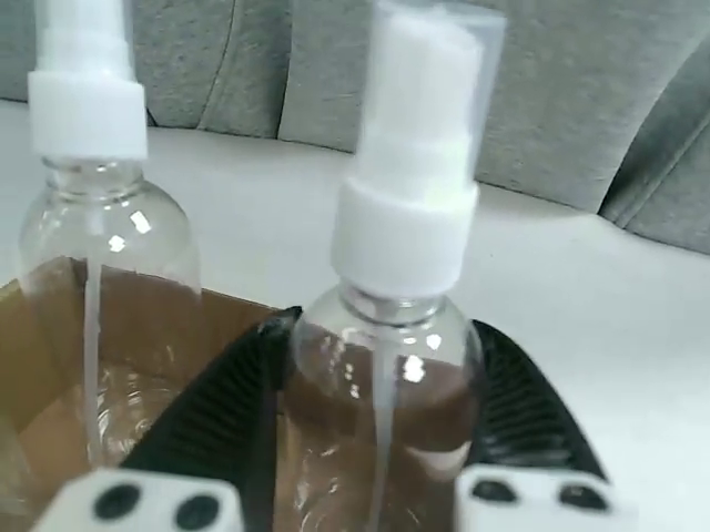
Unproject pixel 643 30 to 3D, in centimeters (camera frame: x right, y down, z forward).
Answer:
(16.7, -14.1, 29.9)

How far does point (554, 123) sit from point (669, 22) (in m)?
0.087

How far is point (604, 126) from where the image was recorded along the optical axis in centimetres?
34.5

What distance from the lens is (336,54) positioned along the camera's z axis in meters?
0.364

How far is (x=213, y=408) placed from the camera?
97mm

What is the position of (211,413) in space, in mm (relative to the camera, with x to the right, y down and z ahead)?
(-29, 28, 96)

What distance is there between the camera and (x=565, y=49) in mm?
318

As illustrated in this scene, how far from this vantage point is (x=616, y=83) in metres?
0.324

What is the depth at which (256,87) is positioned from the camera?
0.398 m

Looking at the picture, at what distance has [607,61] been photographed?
1.041 feet

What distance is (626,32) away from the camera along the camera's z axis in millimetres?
302

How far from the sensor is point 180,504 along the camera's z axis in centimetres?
7.2

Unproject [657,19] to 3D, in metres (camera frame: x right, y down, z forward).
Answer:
(0.172, -0.145, 0.293)
